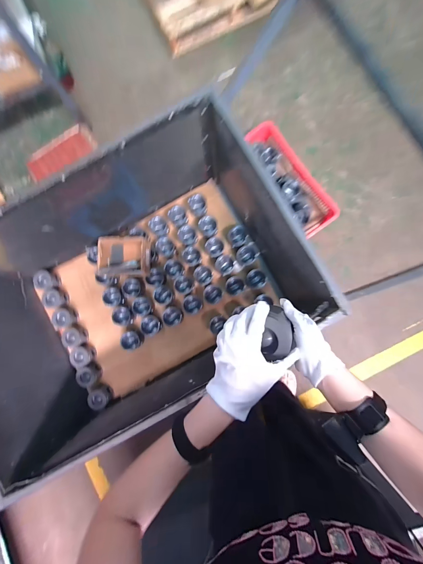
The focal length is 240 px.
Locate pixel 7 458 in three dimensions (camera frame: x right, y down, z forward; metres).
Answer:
(-0.588, 0.508, 0.704)

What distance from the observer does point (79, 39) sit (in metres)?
1.71

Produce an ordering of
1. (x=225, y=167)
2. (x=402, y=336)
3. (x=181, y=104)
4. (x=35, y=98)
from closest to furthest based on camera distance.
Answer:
(x=181, y=104) → (x=225, y=167) → (x=402, y=336) → (x=35, y=98)

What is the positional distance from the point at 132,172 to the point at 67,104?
60.2 centimetres

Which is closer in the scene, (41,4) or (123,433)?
(123,433)

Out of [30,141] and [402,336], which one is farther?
[30,141]

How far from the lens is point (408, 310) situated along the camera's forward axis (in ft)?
4.21

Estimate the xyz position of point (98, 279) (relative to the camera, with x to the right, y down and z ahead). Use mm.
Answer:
(-514, -10, 1108)

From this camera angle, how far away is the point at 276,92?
4.444 feet

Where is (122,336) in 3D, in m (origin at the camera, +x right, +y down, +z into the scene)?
(-0.390, 0.238, 1.074)

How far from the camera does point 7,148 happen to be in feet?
4.81

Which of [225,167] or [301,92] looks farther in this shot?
[301,92]

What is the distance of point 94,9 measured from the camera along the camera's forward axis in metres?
1.63

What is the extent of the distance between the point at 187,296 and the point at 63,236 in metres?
0.66

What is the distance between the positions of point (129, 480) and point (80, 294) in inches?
38.80

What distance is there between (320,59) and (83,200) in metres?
1.44

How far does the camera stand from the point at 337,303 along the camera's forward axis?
2.146 ft

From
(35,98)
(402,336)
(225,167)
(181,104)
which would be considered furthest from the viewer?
(35,98)

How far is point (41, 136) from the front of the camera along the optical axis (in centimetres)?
152.3

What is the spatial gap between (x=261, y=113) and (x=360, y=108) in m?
0.53

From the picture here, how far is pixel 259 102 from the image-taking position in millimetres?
1378

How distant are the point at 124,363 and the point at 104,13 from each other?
2268 mm

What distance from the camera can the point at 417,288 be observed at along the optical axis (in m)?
1.24
